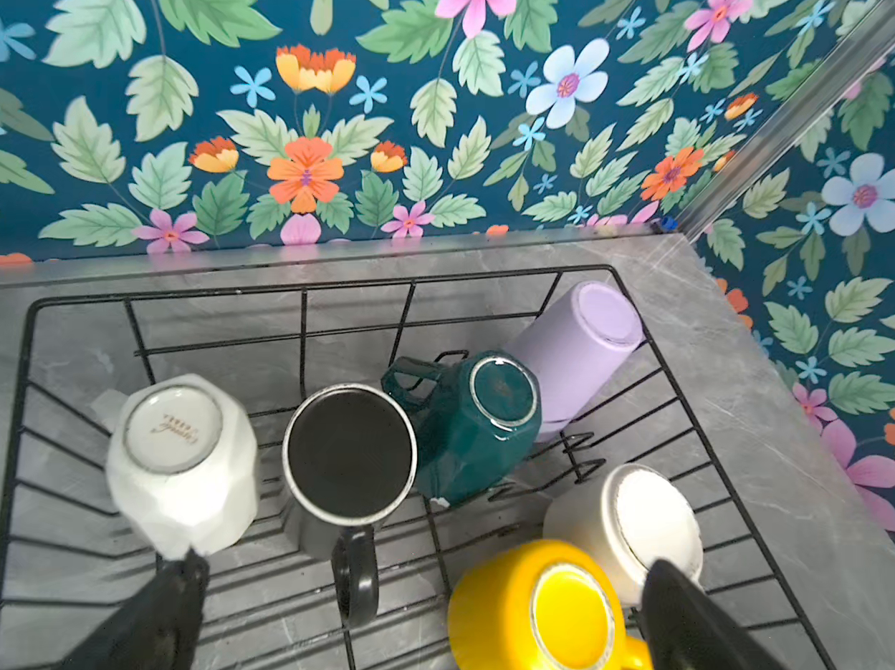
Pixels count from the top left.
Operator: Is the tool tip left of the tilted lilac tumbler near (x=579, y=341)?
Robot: Yes.
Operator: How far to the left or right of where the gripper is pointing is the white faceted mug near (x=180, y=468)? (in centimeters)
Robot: Around 11.9 centimeters left.
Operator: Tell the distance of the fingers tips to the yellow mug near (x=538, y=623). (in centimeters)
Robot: Roughly 20.4 centimeters.
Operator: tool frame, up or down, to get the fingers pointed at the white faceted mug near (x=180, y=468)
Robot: Go down.
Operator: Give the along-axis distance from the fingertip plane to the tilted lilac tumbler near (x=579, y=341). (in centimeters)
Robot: 23.5 centimeters more.
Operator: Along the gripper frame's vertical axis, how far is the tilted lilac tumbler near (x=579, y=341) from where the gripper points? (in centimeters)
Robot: It's 8.1 centimeters down in the gripper's frame.
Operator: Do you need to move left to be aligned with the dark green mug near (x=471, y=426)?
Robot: No.
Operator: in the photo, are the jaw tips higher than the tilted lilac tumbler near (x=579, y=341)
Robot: No.
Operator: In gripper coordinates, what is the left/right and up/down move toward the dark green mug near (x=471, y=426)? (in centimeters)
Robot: You'd move 3.3 centimeters right and 10.4 centimeters down.
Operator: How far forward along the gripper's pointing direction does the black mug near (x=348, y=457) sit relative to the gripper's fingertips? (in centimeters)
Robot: Around 15.3 centimeters to go.
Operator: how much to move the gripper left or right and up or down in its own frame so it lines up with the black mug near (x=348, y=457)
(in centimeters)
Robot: It's 4.1 centimeters left and 10.6 centimeters down.
